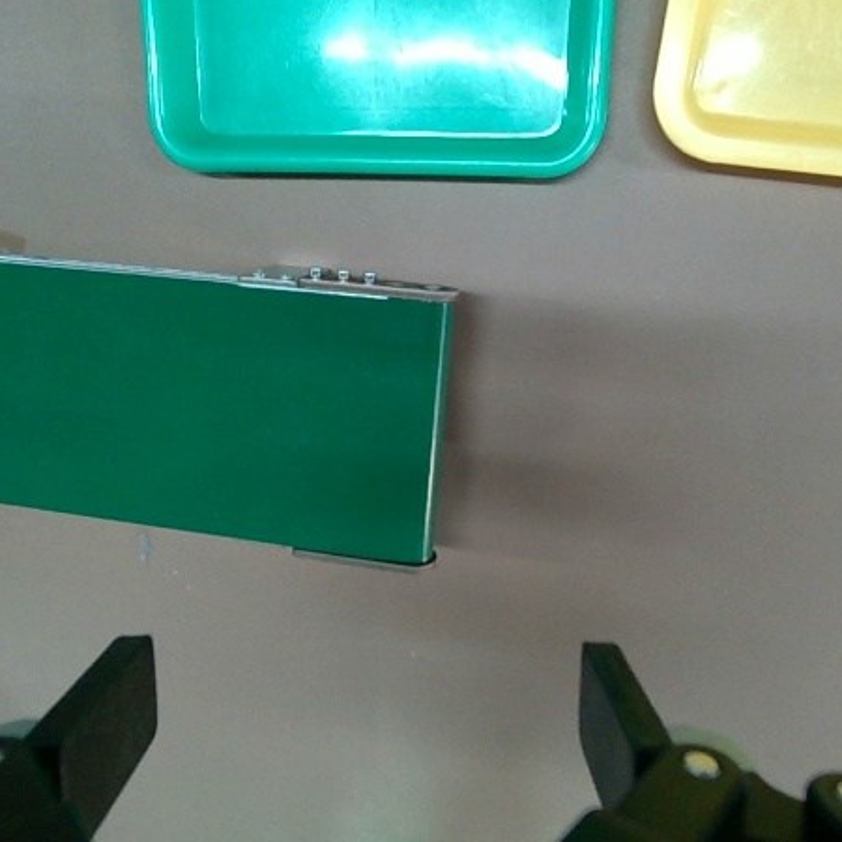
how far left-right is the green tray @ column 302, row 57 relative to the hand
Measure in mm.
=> left 55
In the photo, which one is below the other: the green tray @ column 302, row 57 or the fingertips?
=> the fingertips
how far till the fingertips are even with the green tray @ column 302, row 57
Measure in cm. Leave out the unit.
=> 27.4
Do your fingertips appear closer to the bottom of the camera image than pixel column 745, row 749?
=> no
